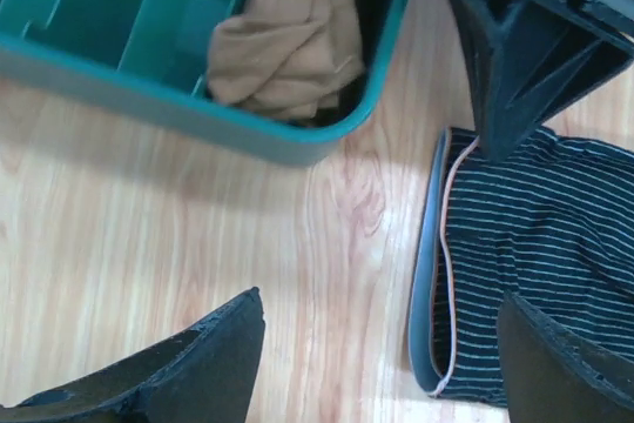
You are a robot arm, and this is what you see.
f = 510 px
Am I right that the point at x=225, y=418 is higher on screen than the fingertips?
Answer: No.
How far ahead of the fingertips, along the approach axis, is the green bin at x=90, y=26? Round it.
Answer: I'd say 14 centimetres.
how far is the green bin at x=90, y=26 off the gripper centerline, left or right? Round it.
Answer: Approximately 13 centimetres left.
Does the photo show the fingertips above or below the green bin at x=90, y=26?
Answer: The fingertips appear below the green bin at x=90, y=26 in the photo.
